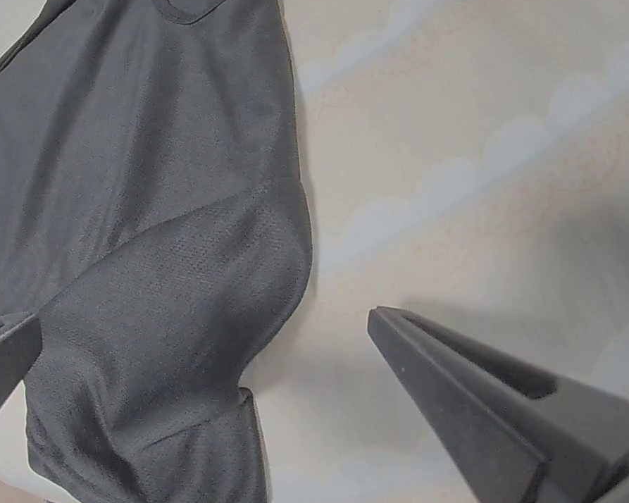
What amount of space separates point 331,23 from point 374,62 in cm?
3.6

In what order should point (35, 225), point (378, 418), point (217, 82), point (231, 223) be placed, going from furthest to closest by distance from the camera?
1. point (35, 225)
2. point (217, 82)
3. point (231, 223)
4. point (378, 418)

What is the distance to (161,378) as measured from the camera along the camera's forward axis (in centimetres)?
14.0

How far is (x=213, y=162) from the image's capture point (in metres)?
0.16

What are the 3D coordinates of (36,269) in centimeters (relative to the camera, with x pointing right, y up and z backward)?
(-16.6, -2.2, -18.7)

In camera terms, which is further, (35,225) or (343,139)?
(35,225)

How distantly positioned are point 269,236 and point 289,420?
0.217 ft

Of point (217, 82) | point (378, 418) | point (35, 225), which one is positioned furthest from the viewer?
point (35, 225)

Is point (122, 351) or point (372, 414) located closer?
point (372, 414)

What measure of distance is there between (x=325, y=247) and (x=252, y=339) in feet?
0.14

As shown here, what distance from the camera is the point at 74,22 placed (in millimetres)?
265

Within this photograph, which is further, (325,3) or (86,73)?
(86,73)

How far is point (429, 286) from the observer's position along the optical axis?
12.7cm

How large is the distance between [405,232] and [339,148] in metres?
0.04

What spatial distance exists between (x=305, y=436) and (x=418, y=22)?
16.8cm

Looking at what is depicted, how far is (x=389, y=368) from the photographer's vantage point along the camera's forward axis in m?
0.12

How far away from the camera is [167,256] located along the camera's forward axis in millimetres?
153

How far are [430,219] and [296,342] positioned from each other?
0.06 meters

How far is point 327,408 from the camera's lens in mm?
128

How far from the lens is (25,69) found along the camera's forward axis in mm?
284

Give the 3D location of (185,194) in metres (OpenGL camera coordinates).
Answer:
(-0.059, 0.025, -0.161)

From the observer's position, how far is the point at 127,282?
158mm

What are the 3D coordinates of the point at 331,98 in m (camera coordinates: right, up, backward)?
(0.010, 0.065, -0.153)
